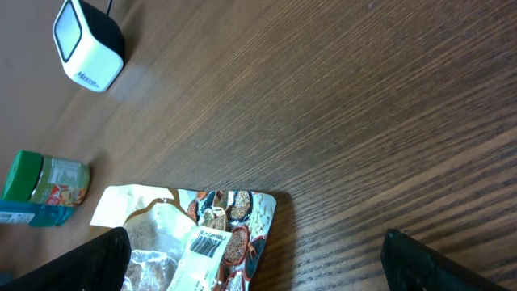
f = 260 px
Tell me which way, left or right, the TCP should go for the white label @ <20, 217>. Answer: left
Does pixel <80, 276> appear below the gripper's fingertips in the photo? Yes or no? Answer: yes
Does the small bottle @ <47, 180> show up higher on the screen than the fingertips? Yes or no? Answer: yes
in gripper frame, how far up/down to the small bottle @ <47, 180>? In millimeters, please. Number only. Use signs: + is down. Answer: 108
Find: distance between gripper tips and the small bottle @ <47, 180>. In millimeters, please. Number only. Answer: 357
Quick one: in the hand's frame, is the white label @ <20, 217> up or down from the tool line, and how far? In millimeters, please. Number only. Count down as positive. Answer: 178
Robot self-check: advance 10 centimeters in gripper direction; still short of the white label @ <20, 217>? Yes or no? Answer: yes
